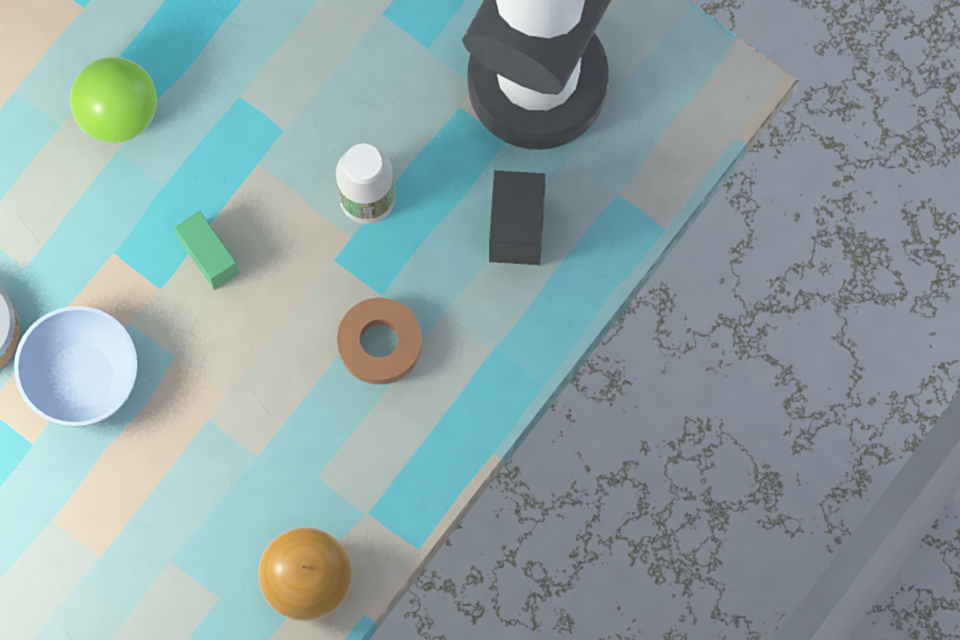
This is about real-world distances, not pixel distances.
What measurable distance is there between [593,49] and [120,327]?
45.2 cm

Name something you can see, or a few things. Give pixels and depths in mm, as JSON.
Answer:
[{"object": "bottle", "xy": [365, 184], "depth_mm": 2899}]

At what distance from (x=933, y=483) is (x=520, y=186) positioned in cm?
47.8

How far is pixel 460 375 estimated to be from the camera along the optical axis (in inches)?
116.34

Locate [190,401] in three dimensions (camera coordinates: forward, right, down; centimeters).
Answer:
(295.1, -23.6, 6.7)

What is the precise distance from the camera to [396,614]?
386.6cm

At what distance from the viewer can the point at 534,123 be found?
2969 mm

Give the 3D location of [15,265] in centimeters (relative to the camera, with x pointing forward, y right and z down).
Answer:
(297.8, -38.3, -4.5)

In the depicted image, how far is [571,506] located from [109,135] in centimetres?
107.9

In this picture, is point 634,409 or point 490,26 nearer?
point 490,26

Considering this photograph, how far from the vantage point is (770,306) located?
3.945 meters

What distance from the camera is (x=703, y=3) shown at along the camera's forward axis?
13.212 feet

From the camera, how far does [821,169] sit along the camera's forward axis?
398.1cm

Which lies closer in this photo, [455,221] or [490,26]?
[490,26]

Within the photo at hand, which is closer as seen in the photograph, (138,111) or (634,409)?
(138,111)

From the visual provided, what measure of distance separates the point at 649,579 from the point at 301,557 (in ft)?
3.533

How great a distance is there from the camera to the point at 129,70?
295.2 cm

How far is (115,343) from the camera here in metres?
2.946
